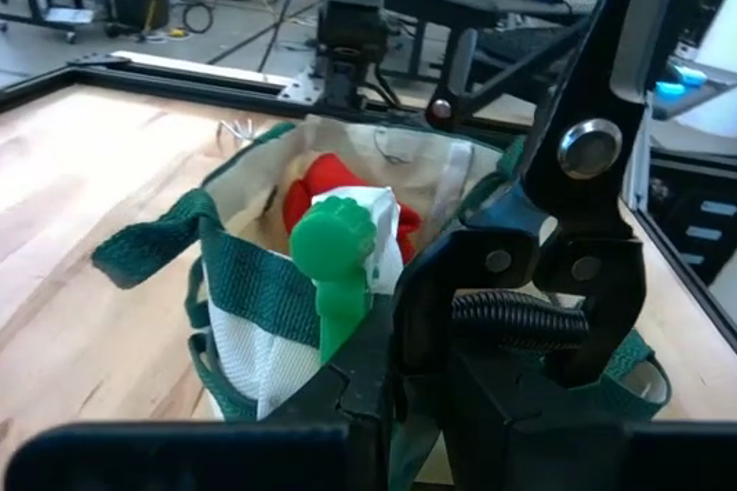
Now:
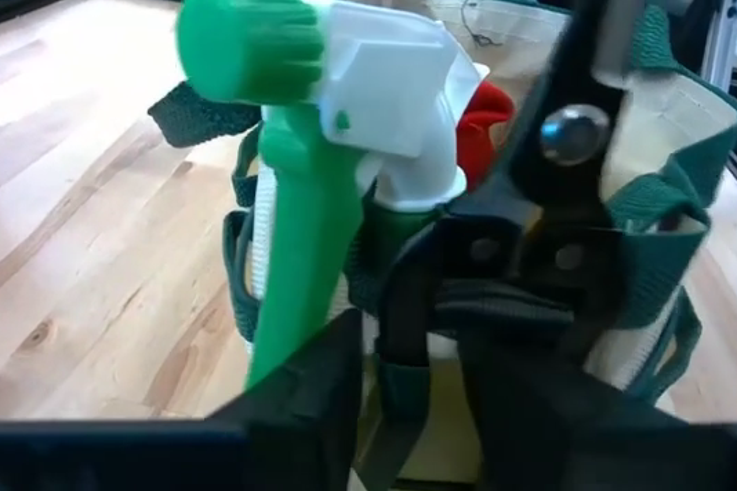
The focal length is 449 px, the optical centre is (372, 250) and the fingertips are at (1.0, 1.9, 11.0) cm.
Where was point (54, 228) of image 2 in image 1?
[19, 326]
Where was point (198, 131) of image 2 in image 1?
[143, 272]
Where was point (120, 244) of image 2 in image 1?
[84, 340]
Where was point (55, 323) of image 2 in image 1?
[15, 422]
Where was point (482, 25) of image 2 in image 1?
[391, 148]
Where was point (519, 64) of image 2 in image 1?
[424, 178]
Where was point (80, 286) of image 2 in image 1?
[42, 384]
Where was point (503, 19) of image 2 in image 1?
[407, 143]
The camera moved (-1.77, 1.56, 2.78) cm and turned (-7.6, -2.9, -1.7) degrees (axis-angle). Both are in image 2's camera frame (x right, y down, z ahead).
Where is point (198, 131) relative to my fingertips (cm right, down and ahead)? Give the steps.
Same point in image 1: (143, 272)
Lens distortion: small
With the camera's turn undone = (143, 272) rotated by (7.6, 2.9, 1.7) degrees = (171, 206)
Disparity in y = 206 - 131 = 75 px
Pixels from centre = 206 - 250 = -44 px
Depth = (focal length * move down - pixels from centre * move ahead) / disparity = (449 * 1.56 - (-44) * 2.78) / 75 = (700.44 - (-122.32)) / 75 = 822.76 / 75 = 11.0 cm
Right of the camera = (x - centre x) * depth / focal length = (198 - 372) * 11.0 / 449 = -4.3 cm
Down from the camera = (y - centre y) * depth / focal length = (131 - 250) * 11.0 / 449 = -2.9 cm
From the fingertips = (right, down, depth) - fingertips = (-4.3, -2.9, 11.0) - (1.0, 1.9, 11.0) = (-5.3, -4.8, 0.0) cm
If I closed now, would that point be between the fingertips? no
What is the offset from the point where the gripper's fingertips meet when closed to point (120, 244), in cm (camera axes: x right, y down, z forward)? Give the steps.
Same point in image 1: (84, 340)
Lens distortion: small
With the camera's turn undone = (84, 340) rotated by (7.6, 2.9, 1.7) degrees = (118, 270)
Disparity in y = 270 - 244 = 26 px
Pixels from centre = 270 - 250 = 20 px
Depth = (focal length * move down - pixels from centre * move ahead) / disparity = (449 * 1.56 - 20 * 2.78) / 26 = (700.44 - 55.6) / 26 = 644.84 / 26 = 24.8 cm
Right of the camera = (x - centre x) * depth / focal length = (120 - 372) * 24.8 / 449 = -13.9 cm
Down from the camera = (y - centre y) * depth / focal length = (244 - 250) * 24.8 / 449 = -0.3 cm
From the fingertips = (right, down, depth) - fingertips = (-13.9, -0.3, 24.8) - (1.0, 1.9, 11.0) = (-14.9, -2.2, 13.8) cm
If I closed now, would that point be between the fingertips? no
